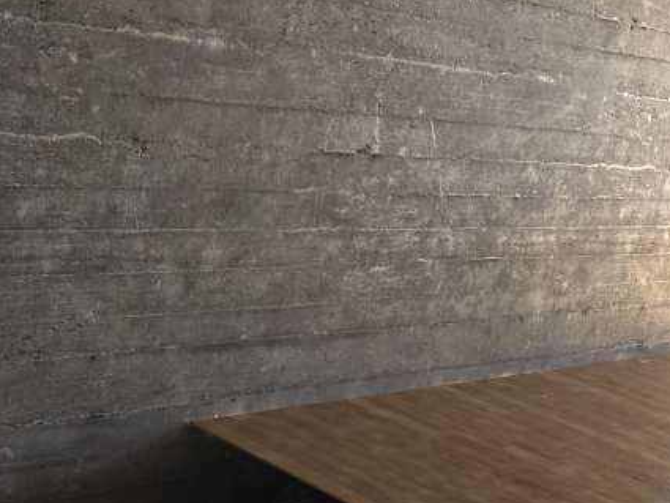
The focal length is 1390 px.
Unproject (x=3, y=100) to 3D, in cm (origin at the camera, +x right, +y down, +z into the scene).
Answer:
(-86, -39, 363)

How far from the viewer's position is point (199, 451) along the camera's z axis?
447cm

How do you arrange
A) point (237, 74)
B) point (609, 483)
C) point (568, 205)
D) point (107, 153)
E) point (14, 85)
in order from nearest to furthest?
1. point (14, 85)
2. point (107, 153)
3. point (237, 74)
4. point (609, 483)
5. point (568, 205)

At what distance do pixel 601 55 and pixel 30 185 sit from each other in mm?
2674

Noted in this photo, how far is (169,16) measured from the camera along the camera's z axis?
12.9 ft

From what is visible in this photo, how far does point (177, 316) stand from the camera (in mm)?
4255

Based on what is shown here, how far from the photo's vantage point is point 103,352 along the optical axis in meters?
4.09

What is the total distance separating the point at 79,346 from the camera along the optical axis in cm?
402

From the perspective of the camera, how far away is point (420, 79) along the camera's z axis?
15.7ft

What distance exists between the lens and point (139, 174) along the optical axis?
4.01 metres

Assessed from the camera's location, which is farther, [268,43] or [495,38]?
[495,38]

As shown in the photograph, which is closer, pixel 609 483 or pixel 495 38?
pixel 609 483

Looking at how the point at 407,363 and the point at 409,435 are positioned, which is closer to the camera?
the point at 409,435

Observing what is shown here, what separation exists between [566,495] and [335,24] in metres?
1.62

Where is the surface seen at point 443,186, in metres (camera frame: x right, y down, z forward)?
(0.39, -0.23, 5.02)

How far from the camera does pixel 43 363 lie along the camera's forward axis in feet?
12.9

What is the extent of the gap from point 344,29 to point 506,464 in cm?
148

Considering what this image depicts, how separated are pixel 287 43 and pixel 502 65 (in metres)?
1.11

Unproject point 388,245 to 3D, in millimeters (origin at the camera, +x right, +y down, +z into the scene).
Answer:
(188, -25, 4883)

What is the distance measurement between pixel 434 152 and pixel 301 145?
0.67 m

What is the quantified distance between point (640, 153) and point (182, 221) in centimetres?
252

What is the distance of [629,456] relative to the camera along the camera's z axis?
481cm

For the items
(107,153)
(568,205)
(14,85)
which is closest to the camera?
(14,85)
